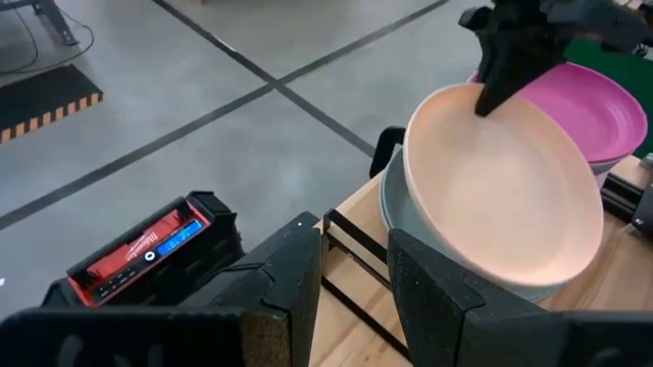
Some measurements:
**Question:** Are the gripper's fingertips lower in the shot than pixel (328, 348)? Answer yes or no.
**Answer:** no

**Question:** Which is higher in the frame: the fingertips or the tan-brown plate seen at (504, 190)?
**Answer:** the tan-brown plate seen at (504, 190)

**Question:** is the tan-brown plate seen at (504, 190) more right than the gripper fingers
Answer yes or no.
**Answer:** yes

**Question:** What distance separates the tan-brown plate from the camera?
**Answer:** 29.2 centimetres

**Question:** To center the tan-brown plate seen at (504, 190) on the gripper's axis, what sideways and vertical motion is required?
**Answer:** 14.6 centimetres right and 4.8 centimetres down

